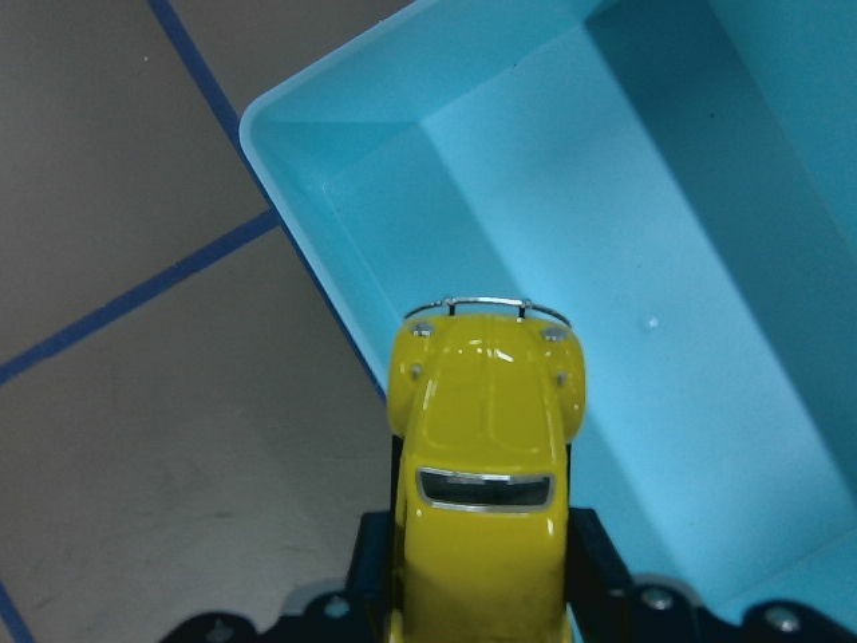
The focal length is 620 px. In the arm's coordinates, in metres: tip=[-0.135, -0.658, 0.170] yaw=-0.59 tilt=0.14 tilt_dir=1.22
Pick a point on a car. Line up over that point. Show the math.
Car: at (482, 469)
Spot straight below the gripper: (478, 550)
Gap right in the picture: about 0.001 m
Gap up in the picture: about 0.026 m
Picture right, in the arm's axes = (cos(yaw), sin(yaw)) = (cos(-0.59), sin(-0.59)) = (0.831, -0.556)
Picture up, in the arm's axes = (-sin(yaw), cos(yaw)) = (0.556, 0.831)
Move = gap right * picture right + gap up * picture up = 0.001 * (0.831, -0.556) + 0.026 * (0.556, 0.831) = (0.015, 0.021) m
Target = tip + move = (-0.135, -0.658) + (0.015, 0.021) = (-0.120, -0.637) m
Distance to move = sqrt(0.015^2 + 0.021^2) = 0.026 m
Lined up before moving (within 0.02 m)? 0.026 >= 0.02, so no
